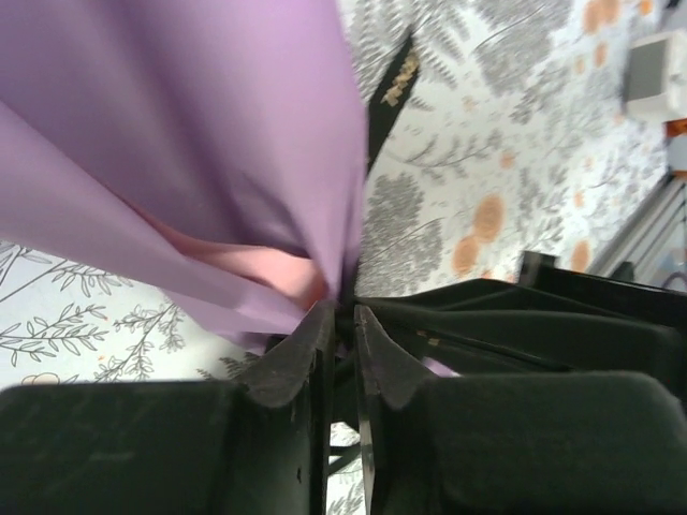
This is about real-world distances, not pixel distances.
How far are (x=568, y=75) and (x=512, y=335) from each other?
345mm

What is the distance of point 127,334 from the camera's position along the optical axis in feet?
0.648

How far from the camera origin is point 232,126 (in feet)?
0.558

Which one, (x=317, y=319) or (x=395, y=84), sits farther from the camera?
(x=395, y=84)

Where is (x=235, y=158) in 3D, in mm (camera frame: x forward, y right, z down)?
(178, -44, -42)

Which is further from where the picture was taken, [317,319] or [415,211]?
[415,211]

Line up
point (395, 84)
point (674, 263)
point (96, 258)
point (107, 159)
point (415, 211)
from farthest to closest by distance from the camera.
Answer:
point (674, 263)
point (415, 211)
point (395, 84)
point (107, 159)
point (96, 258)

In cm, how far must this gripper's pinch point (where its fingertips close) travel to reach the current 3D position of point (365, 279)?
13.2

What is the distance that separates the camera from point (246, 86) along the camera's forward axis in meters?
0.163

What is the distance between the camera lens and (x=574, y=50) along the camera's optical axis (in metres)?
0.395

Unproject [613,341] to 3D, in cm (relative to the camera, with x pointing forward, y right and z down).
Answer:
(13.8, 9.1, 2.8)

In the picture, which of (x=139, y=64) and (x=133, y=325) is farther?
(x=133, y=325)

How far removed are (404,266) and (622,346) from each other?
17.2cm

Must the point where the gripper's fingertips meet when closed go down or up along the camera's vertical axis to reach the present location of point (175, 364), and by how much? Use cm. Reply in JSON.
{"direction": "down", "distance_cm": 3.5}

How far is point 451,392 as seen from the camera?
0.033 meters

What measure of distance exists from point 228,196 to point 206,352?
86 millimetres

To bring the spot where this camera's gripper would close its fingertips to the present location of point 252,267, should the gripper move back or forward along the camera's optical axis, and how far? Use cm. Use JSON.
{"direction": "forward", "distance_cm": 3.5}

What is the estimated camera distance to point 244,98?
164 millimetres

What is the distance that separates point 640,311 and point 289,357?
13.5cm

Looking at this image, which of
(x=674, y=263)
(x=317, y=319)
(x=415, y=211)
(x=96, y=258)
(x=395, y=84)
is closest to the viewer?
(x=317, y=319)

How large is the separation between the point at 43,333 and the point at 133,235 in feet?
0.228

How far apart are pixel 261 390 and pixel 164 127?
0.146 meters

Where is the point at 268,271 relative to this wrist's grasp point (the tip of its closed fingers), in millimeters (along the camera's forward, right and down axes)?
(36, -32, -13)

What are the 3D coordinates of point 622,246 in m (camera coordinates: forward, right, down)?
(0.526, 0.357, -0.015)

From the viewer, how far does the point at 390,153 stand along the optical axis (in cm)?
27.8

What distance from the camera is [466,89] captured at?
0.313 m

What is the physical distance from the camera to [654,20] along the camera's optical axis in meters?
0.487
